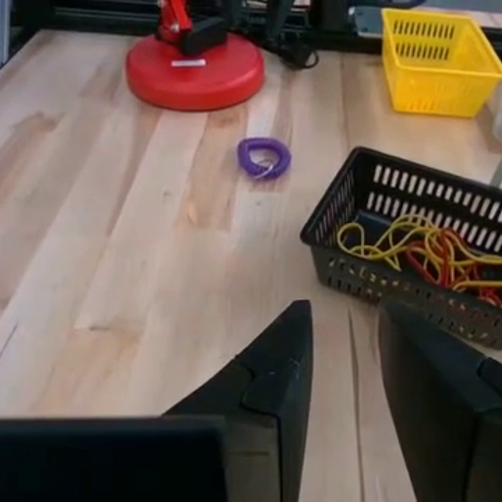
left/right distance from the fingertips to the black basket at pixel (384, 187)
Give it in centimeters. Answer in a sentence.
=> Compared with the fingertips, the black basket sits off to the side by 4.5 centimeters to the right.
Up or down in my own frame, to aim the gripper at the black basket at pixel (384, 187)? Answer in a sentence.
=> In the gripper frame, pointing straight at the black basket at pixel (384, 187) requires the gripper to move down.
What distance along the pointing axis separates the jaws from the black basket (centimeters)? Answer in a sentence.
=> In the pointing direction, the distance still to close between the jaws and the black basket is 24.9 centimeters.
